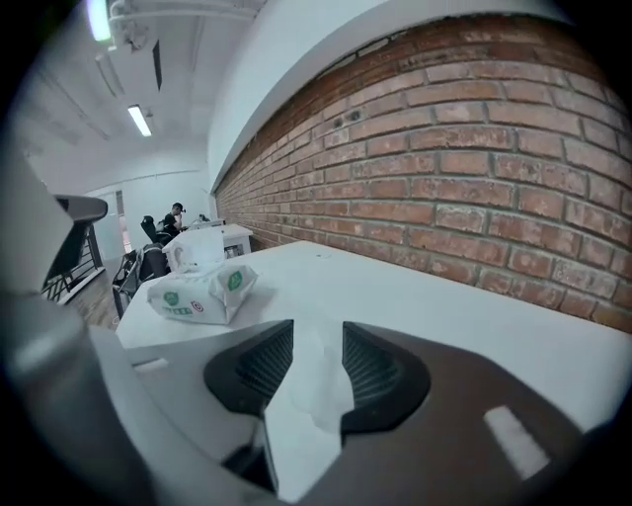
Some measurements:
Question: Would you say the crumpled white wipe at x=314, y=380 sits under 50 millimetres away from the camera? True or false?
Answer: False.

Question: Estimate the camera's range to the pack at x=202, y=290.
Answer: 164 millimetres.

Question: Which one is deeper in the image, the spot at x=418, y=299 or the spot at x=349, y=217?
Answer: The spot at x=349, y=217.

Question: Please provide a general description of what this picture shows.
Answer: A wide-angle view shows a gripper with two black ribbed fingers over a white table, with a white and green soft package on it, a brick wall to the right, and a person in the background of the room.

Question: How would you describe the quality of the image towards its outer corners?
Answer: Dark and blurred, with heavy vignetting.

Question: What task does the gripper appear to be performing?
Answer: The gripper appears to be handling a piece of thin white material, possibly a tissue or wipe, above a white table.

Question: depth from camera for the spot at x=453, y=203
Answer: 233 millimetres.

